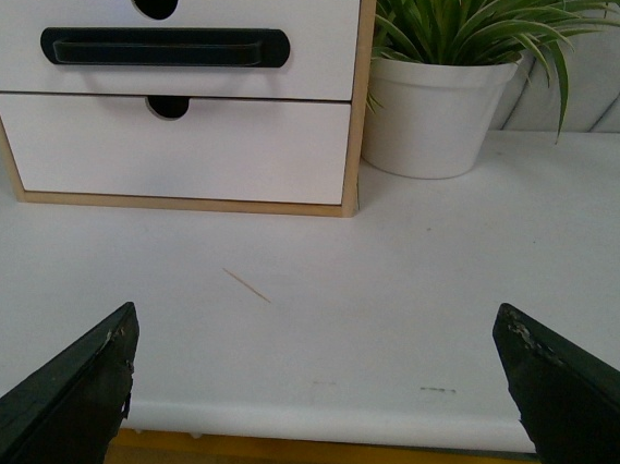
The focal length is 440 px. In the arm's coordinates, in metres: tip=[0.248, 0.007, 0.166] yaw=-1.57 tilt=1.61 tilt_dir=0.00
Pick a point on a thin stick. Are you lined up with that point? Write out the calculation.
Thin stick: pixel (247, 285)
Spot straight below the gripper: below the image
Offset right in the image ≈ -0.030 m
Offset up in the image ≈ 0.199 m
Image right, in the arm's axes = (cos(yaw), sin(yaw)) = (cos(-1.57), sin(-1.57)) = (0.001, -1.000)
Image up, in the arm's axes = (-sin(yaw), cos(yaw)) = (1.000, 0.001)
Move = offset right × image right + offset up × image up = -0.030 × (0.001, -1.000) + 0.199 × (1.000, 0.001) = (0.199, 0.030) m
Goal = tip + move = (0.248, 0.007) + (0.199, 0.030) = (0.447, 0.037) m
Distance to move = √(0.199² + 0.030²) = 0.201 m
Lined up (within 0.02 m)? 0.201 ≥ 0.02, so no
